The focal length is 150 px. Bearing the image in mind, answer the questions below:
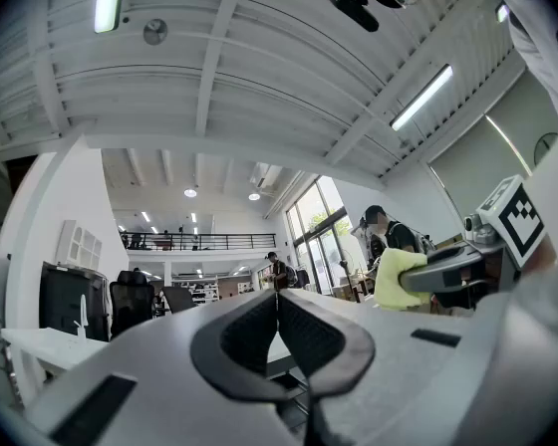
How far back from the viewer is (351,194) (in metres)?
4.040

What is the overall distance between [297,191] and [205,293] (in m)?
5.918

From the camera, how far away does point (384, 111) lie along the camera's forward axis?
1.457 m

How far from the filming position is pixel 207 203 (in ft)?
22.950

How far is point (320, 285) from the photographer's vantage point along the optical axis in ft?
18.250

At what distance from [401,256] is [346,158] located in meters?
2.784

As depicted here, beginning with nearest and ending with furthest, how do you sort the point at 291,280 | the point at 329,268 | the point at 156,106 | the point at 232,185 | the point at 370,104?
1. the point at 156,106
2. the point at 370,104
3. the point at 291,280
4. the point at 329,268
5. the point at 232,185

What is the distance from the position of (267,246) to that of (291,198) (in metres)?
2.711

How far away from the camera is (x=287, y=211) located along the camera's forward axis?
25.169 ft

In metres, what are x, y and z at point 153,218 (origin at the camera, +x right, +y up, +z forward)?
(-5.834, 0.156, 5.797)

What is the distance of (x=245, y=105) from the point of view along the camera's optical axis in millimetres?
1353

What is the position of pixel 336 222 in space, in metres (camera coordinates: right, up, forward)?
(1.963, 0.009, 4.984)

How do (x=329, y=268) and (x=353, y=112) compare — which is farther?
(x=329, y=268)

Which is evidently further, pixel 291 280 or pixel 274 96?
pixel 291 280

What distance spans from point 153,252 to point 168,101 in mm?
6197

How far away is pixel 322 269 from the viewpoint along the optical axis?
5516 millimetres

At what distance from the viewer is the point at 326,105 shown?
4.937 feet

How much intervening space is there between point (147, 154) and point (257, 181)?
183.09 inches

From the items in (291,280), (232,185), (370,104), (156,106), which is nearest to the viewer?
(156,106)

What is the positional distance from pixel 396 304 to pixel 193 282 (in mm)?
7114

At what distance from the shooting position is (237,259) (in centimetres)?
665.0

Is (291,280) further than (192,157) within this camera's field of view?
No

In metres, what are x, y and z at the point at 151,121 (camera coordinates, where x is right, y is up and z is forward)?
(-1.414, 1.118, 1.153)
